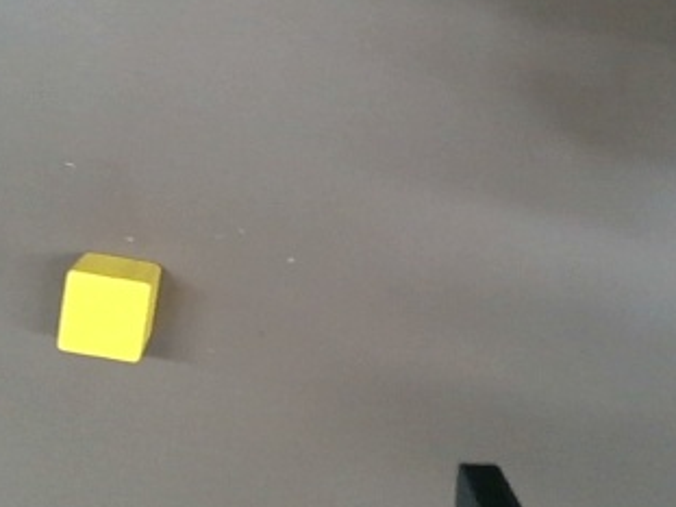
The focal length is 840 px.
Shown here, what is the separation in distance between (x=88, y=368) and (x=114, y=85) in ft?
0.609

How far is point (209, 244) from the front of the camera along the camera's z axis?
1.752 ft

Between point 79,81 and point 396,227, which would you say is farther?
point 396,227

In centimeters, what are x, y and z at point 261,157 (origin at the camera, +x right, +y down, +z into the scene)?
(-4.8, -6.0, 52.3)

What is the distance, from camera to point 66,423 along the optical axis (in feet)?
1.828

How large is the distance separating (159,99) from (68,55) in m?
0.062

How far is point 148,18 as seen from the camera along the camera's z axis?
49.7cm

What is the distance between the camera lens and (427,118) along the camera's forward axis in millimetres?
524

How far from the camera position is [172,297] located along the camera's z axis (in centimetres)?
54.1

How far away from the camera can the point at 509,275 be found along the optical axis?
0.552m

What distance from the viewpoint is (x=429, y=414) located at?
0.572m

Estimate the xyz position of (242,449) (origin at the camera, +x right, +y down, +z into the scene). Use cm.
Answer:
(-6.5, 12.9, 57.0)

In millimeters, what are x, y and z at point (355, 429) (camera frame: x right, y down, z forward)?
(10, 115, 571)

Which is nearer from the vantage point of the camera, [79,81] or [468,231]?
[79,81]

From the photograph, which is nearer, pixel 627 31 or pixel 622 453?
pixel 627 31

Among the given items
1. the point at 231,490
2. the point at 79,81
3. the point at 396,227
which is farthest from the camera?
the point at 231,490

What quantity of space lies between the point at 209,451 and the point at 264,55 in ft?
0.863

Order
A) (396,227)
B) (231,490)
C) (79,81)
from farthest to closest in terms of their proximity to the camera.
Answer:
(231,490)
(396,227)
(79,81)

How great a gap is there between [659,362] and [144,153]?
0.360 meters

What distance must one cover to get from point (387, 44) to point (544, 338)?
0.216 metres

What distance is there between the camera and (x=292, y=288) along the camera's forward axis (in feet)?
1.787

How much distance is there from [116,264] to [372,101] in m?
0.188

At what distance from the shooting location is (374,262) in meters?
0.544
